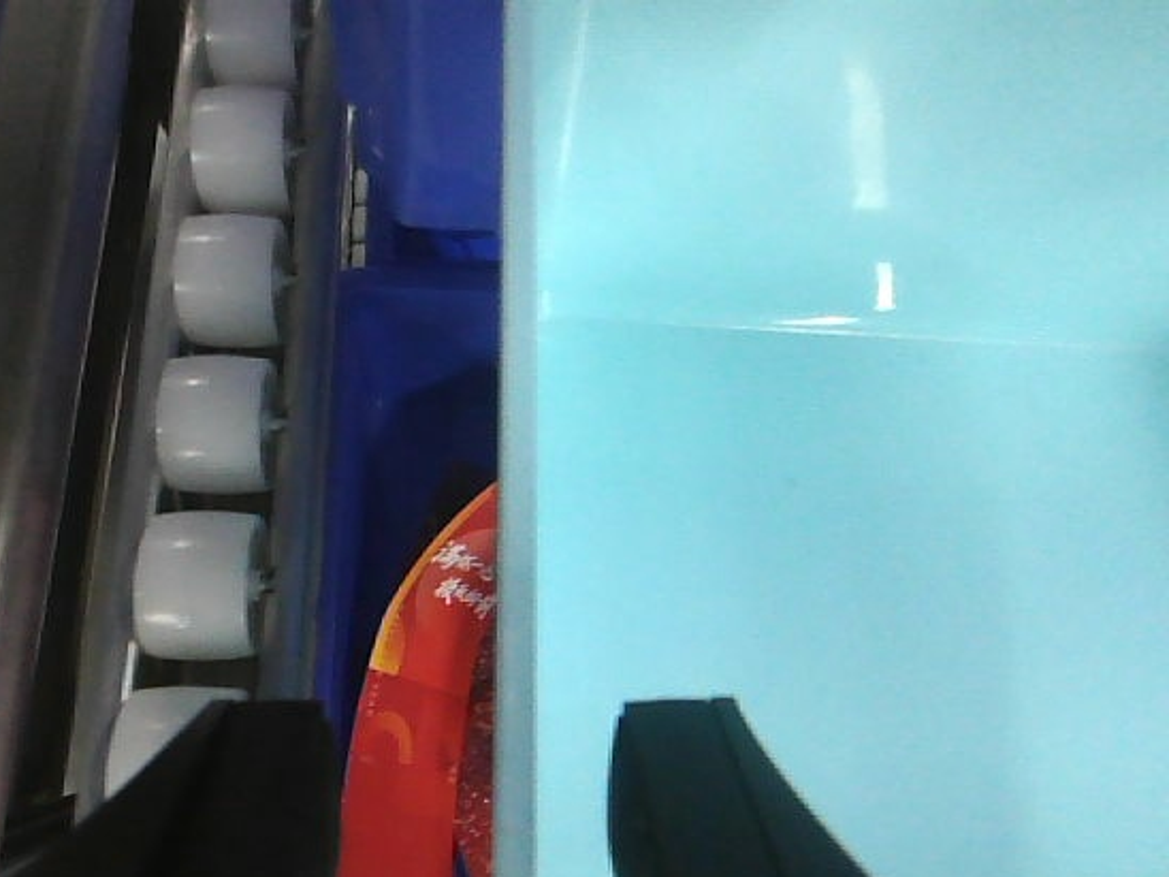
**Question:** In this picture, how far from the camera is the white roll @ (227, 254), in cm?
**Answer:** 27.0

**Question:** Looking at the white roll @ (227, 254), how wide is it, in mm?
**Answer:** 28

